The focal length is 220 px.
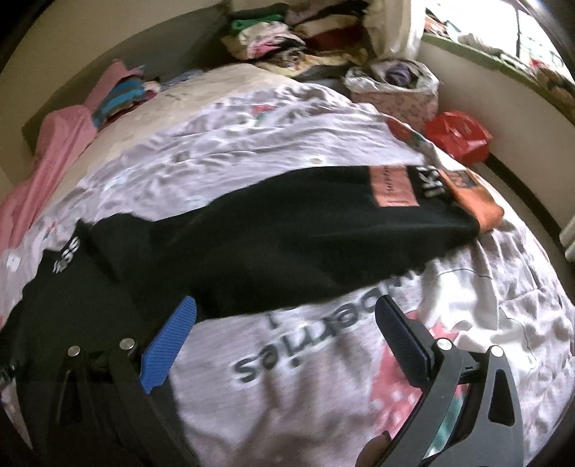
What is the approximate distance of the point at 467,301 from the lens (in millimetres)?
108

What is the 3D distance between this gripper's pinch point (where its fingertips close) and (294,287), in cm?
1.3

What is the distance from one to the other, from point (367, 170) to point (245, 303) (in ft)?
0.530

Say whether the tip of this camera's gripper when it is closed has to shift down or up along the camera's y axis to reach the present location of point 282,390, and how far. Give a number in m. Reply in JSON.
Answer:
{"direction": "down", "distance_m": 0.050}

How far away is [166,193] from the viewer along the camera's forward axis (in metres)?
0.254

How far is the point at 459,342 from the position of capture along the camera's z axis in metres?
0.092

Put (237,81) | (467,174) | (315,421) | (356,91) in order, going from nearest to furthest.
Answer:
1. (315,421)
2. (467,174)
3. (237,81)
4. (356,91)

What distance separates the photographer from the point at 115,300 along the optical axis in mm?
152

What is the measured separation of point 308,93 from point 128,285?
16.77 inches

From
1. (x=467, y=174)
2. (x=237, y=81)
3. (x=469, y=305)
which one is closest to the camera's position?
(x=469, y=305)

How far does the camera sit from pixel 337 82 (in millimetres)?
1106

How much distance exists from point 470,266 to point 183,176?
13.01 inches

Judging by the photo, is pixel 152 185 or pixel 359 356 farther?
pixel 152 185

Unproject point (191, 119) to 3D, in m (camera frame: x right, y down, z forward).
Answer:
(-0.200, -0.245, 0.388)

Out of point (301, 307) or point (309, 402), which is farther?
point (301, 307)

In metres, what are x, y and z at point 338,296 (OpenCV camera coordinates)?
(0.035, 0.040, 0.139)

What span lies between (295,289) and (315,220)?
0.061 metres

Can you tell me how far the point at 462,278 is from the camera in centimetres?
11.9

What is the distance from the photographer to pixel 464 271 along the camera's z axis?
0.121 metres

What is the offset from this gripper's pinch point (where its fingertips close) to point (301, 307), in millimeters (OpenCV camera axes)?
(9, 11, 10)

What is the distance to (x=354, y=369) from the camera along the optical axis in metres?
0.104

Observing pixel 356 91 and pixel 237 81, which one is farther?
pixel 356 91

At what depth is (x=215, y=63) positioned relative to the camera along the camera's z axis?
1.237 meters

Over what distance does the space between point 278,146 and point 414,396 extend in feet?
0.959

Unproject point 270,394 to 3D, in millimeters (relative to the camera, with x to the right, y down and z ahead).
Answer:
(-9, 92, 103)

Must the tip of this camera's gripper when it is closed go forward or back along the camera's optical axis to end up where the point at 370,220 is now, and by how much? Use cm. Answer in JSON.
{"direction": "forward", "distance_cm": 3.5}

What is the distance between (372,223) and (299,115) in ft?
0.807
